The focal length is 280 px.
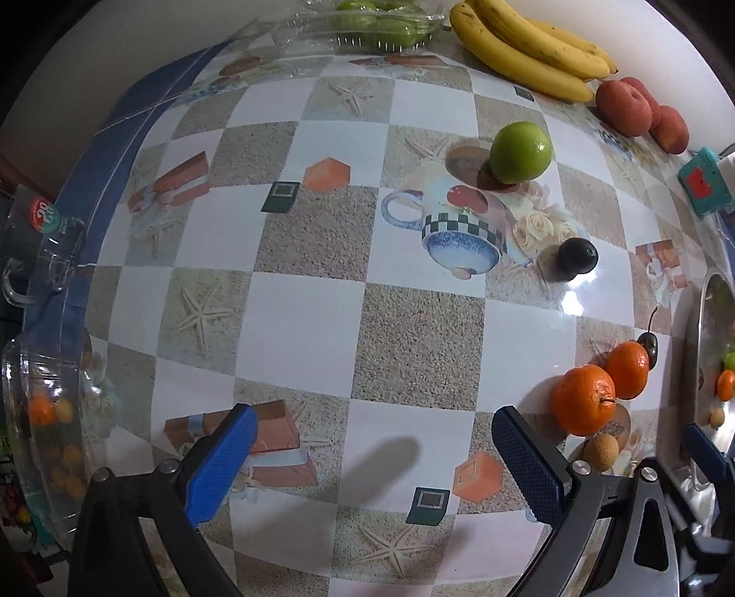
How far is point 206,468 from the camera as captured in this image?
6.6 centimetres

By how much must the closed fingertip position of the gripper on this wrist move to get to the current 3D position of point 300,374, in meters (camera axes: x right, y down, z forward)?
(-0.038, -0.007, 0.015)

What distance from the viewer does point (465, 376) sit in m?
0.143

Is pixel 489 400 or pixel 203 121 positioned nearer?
pixel 489 400

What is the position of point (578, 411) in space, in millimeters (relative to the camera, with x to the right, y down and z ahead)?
(105, 45, 111)

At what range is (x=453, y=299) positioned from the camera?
0.149m

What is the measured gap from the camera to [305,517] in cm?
13.1

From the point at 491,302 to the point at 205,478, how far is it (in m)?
0.156

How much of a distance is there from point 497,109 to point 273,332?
0.243 m

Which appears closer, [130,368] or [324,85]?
[130,368]

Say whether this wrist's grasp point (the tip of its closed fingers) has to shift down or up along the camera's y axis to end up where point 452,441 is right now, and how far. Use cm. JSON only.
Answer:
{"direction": "down", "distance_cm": 2.8}

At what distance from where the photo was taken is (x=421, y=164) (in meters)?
0.162

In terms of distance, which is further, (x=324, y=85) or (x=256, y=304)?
(x=324, y=85)

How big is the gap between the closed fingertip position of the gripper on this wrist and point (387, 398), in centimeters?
1.5

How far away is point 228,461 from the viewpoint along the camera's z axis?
0.266 ft

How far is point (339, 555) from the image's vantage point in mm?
127

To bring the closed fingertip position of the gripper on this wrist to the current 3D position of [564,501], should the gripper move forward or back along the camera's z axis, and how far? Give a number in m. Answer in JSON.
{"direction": "back", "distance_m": 0.077}

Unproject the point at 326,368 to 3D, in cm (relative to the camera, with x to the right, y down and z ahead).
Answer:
(-2.4, 2.4, 14.5)

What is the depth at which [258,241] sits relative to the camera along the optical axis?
0.157 metres

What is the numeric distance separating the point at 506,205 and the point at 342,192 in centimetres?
10.5

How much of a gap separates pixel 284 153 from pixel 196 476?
0.637 feet

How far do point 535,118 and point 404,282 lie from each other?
201 millimetres

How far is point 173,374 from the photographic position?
5.75 inches

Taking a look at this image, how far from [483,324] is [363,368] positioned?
0.228ft

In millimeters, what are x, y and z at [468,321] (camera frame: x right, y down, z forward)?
(53, -1, 147)
